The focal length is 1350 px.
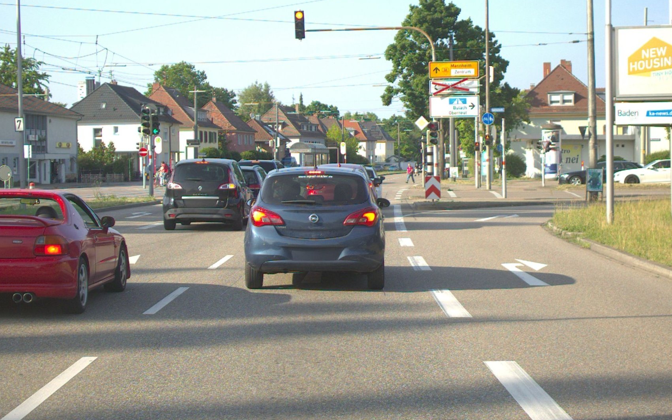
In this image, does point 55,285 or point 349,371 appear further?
point 55,285

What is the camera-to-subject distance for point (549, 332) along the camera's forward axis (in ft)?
40.9

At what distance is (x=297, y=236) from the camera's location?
51.4 feet

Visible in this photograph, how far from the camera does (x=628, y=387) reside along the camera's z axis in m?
9.55

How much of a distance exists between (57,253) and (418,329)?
11.3ft

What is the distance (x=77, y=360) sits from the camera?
10428 millimetres

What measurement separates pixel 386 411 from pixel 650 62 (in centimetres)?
2202

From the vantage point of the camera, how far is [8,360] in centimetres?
1041

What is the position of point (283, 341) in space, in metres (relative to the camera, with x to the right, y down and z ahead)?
(-0.45, 1.12, 11.61)

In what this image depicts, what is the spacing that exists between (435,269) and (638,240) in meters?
5.44

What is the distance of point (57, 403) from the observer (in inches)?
336

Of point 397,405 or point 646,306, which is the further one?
point 646,306

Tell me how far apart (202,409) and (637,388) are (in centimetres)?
312

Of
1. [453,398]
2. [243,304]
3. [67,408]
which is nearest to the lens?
[67,408]

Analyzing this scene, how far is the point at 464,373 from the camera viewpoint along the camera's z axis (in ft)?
32.7

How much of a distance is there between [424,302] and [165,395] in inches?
257

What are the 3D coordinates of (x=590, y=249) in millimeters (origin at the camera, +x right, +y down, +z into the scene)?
(4706, 722, 25044)

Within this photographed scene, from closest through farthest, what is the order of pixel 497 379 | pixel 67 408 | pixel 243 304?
pixel 67 408, pixel 497 379, pixel 243 304

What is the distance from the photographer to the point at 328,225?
15601 mm

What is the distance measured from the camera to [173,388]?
923 centimetres

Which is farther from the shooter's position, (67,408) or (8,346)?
(8,346)

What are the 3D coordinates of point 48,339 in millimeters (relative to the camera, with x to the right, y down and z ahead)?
(-2472, 1109, 11626)

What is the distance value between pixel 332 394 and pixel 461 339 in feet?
10.1
